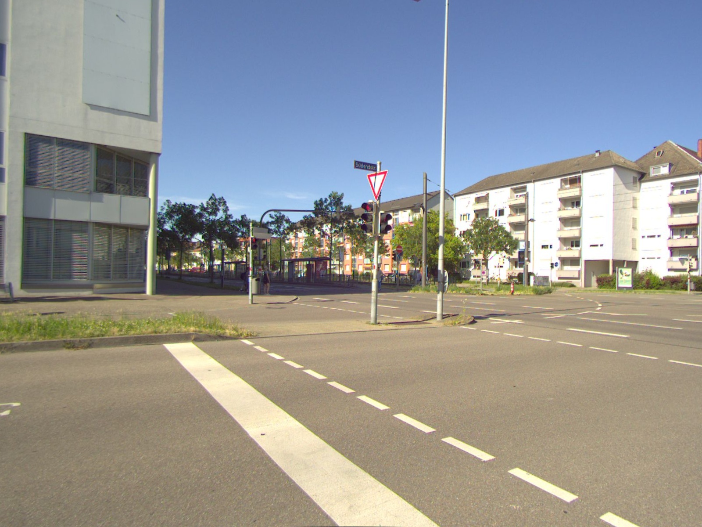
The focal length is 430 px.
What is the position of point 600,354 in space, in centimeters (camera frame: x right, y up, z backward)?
(445, -155, -765)

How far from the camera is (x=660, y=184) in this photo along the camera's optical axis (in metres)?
55.5

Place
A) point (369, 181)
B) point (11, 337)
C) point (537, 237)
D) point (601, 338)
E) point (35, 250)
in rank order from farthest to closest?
point (537, 237)
point (35, 250)
point (369, 181)
point (601, 338)
point (11, 337)

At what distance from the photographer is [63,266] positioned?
19730 mm

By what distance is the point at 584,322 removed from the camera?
12265 millimetres

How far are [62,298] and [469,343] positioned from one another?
15.0m

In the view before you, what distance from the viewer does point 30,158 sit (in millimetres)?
18985

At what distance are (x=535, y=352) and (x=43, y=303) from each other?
1539 centimetres

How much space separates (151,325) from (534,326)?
9136 millimetres

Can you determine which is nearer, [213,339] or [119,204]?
[213,339]

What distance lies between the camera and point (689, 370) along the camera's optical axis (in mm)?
6529

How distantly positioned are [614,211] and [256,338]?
5903 cm

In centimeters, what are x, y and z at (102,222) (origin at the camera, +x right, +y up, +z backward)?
(-1205, 188, -2100)

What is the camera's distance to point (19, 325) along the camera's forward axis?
23.9 feet

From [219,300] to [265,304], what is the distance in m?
2.58

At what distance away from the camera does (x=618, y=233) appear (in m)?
55.4

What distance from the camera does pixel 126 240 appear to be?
22571 millimetres

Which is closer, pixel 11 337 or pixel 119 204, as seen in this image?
pixel 11 337

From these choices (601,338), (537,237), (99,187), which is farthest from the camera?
(537,237)

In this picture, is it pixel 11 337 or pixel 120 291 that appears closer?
pixel 11 337

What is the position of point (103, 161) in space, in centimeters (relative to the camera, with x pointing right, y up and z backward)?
(-1434, 567, -2516)

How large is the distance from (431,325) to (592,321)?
506 centimetres

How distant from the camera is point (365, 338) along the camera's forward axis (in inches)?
343
